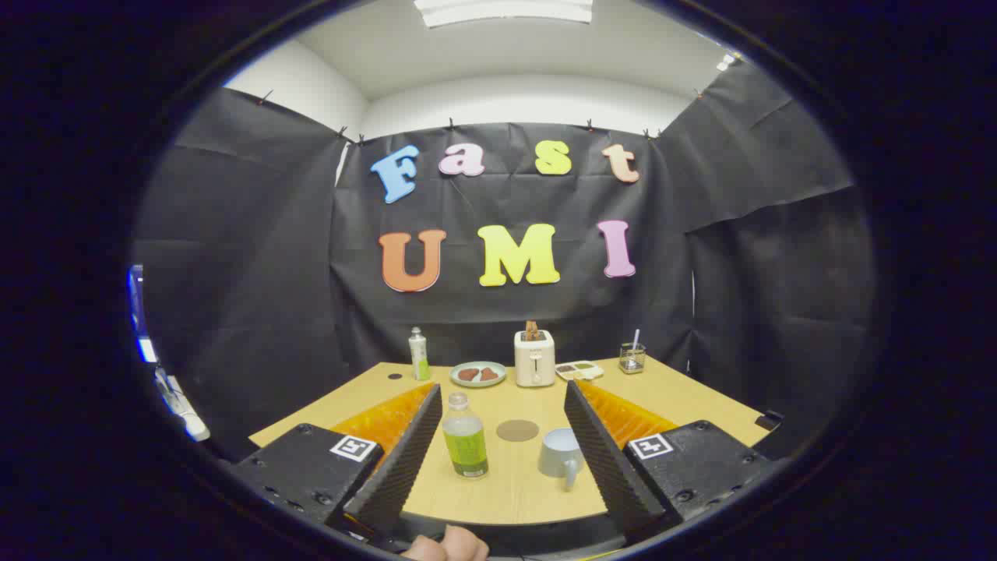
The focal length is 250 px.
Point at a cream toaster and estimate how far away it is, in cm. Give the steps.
Position in the image: (534, 358)
Opposite edges: (515, 359), (554, 357)
Size in pixels = √((554 - 515)² + (359 - 357)²) = 39 px
Actual size ≈ 12.2 cm
Depth = focal length · actual size / size in pixels = 250 · 12.2 / 39 = 78.2 cm
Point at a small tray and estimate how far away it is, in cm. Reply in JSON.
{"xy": [580, 369], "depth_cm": 82.7}
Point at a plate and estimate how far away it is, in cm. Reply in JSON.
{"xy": [477, 375], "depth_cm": 82.1}
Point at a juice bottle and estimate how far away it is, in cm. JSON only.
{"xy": [464, 437], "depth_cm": 28.7}
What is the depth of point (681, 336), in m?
1.052
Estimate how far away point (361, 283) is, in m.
1.026
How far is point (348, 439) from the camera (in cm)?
6.1
